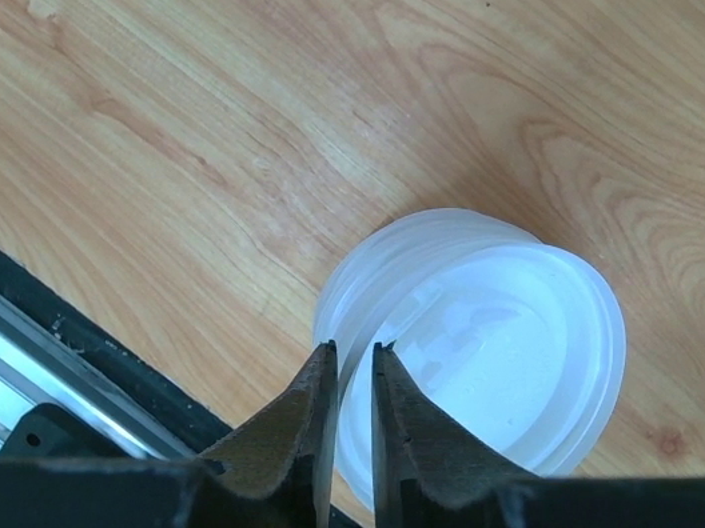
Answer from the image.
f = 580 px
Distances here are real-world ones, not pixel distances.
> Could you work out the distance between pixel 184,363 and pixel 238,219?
approx 0.067 metres
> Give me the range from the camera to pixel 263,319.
0.229 metres, roughly.
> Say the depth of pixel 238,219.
I'd estimate 0.220 metres.
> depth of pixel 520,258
Approximately 0.161 metres.
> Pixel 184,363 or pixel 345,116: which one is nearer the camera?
pixel 345,116
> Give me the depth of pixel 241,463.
Roughly 0.075 metres.
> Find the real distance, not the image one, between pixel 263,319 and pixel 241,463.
Roughly 0.155 metres in a straight line.
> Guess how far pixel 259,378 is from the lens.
It's roughly 0.235 metres from the lens.
